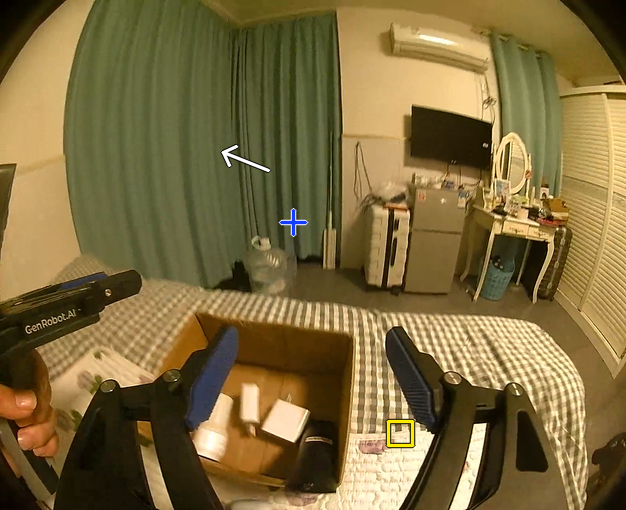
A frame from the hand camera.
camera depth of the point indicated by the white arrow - 170.3 cm.
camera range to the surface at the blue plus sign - 217.4 cm.
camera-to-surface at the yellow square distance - 24.7 cm.
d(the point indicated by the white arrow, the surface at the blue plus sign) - 88.5 cm.
